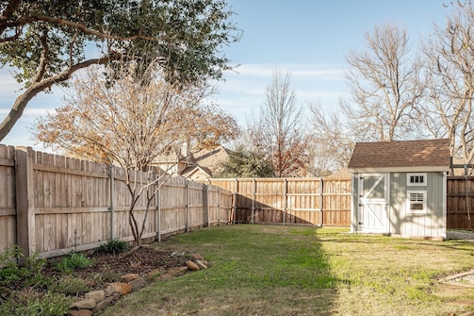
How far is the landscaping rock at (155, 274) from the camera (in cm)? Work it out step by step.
Edges: (145, 277), (165, 270)
True size ~ 32.0 cm
Apparent size = sqrt((165 - 145)**2 + (277 - 270)**2) = 21 px
Focal length ~ 350 px
Depth = focal length * true size / apparent size = 350 * 32.0 / 21 = 533.3 cm
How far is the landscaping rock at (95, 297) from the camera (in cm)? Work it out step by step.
Edges: (84, 298), (105, 293)
True size ~ 23.7 cm
Apparent size = sqrt((105 - 84)**2 + (298 - 293)**2) = 22 px
Depth = focal length * true size / apparent size = 350 * 23.7 / 22 = 377.0 cm
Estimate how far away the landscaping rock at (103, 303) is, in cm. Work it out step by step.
Edges: (94, 312), (115, 297)
True size ~ 29.0 cm
Apparent size = sqrt((115 - 94)**2 + (312 - 297)**2) = 26 px
Depth = focal length * true size / apparent size = 350 * 29.0 / 26 = 390.4 cm
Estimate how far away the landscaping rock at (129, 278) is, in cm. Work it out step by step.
Edges: (121, 281), (137, 274)
True size ~ 23.9 cm
Apparent size = sqrt((137 - 121)**2 + (281 - 274)**2) = 17 px
Depth = focal length * true size / apparent size = 350 * 23.9 / 17 = 492.1 cm
